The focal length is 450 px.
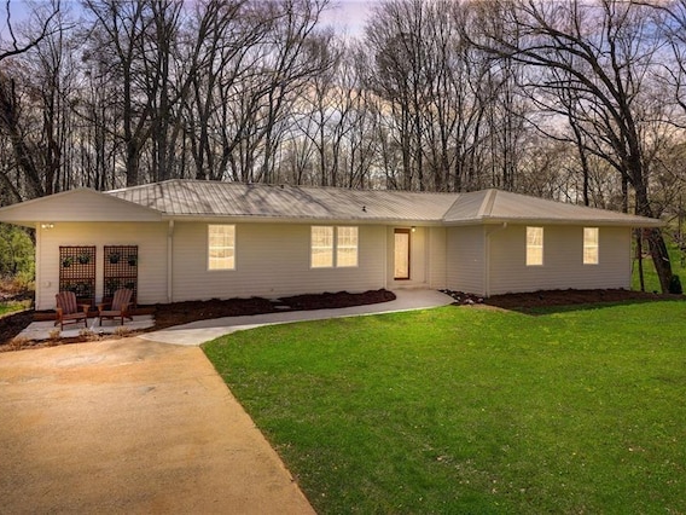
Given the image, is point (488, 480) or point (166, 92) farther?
point (166, 92)

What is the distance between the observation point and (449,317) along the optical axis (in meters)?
10.2

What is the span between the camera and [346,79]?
26.0 m

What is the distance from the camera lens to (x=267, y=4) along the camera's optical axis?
2150 centimetres

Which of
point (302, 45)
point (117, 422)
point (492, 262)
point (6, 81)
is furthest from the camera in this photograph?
point (302, 45)

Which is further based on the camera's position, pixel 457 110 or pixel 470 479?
pixel 457 110

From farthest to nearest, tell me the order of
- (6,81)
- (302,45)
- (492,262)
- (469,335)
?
(302,45) > (6,81) > (492,262) > (469,335)

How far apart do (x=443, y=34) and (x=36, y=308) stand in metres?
22.7

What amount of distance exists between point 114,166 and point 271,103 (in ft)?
34.5

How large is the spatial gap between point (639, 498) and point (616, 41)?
69.8ft

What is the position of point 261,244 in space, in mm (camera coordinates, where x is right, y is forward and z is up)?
(-2214, 12150, 342)

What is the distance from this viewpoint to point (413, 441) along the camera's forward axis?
3.93 meters

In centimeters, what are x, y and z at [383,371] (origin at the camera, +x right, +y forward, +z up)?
(53, 599, -151)

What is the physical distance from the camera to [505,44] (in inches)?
704

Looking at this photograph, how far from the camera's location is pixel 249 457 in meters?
3.63

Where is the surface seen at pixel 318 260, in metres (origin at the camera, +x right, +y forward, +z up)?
(-0.72, 13.02, -0.09)

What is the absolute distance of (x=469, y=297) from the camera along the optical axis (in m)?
13.0

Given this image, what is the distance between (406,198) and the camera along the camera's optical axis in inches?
649

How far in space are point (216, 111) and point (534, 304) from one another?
18491mm

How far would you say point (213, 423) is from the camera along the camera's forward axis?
14.0 ft

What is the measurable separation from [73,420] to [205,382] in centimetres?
153

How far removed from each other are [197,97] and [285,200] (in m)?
11.0

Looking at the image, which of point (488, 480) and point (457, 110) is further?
point (457, 110)
